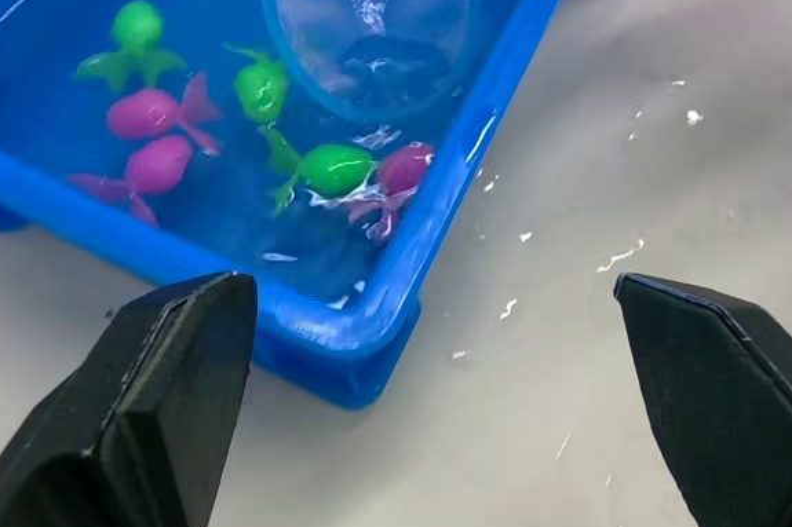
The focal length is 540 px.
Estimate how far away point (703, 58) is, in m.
0.26
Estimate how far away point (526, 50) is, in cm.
16.6
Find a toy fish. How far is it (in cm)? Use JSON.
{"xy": [262, 83], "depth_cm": 19.2}
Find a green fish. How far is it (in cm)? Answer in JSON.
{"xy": [137, 30], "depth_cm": 19.4}
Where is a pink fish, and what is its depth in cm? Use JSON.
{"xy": [149, 113], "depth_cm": 18.8}
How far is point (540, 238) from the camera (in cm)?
21.6
